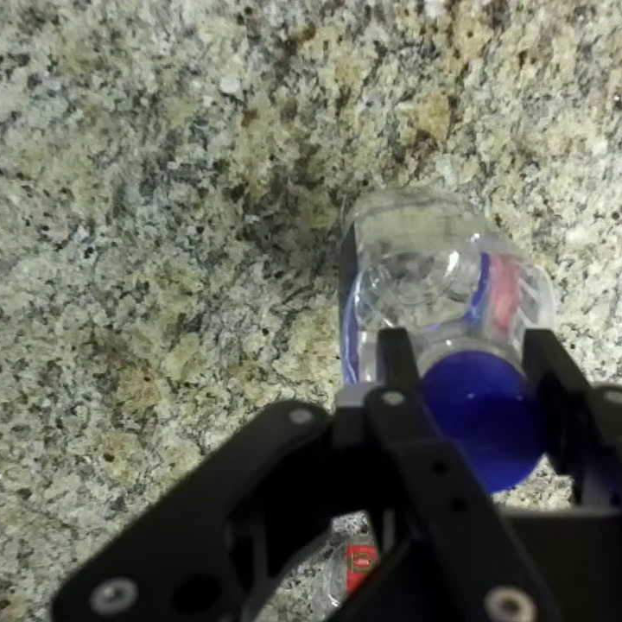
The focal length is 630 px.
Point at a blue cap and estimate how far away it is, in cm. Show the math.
Pixel: (478, 400)
Edges: (445, 357), (534, 468)
Apparent size = sqrt((534 - 445)^2 + (468 - 357)^2) = 142 px
Actual size ≈ 3.3 cm
Depth = focal length * actual size / apparent size = 630 * 3.3 / 142 = 14.6 cm
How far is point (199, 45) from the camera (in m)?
0.308
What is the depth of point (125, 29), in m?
0.305
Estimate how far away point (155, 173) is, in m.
0.327
